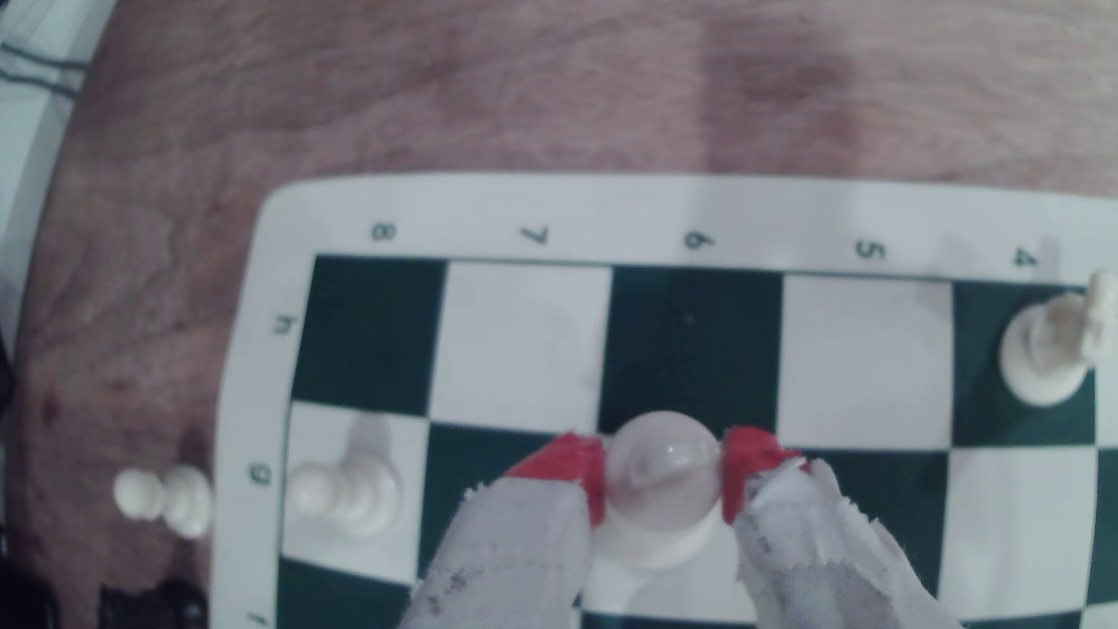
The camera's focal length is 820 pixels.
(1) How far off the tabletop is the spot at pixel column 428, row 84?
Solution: roughly 0.0 cm
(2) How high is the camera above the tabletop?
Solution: roughly 16.6 cm
